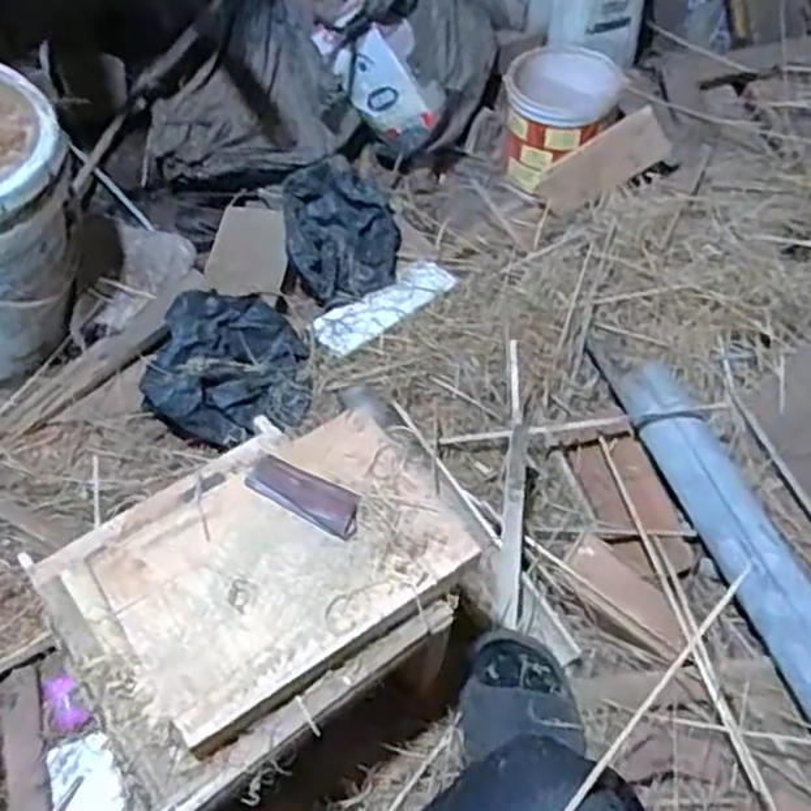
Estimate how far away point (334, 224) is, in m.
1.209
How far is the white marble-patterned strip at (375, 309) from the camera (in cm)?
121.8
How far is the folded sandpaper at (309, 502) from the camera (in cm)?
73.7
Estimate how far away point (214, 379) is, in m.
1.087
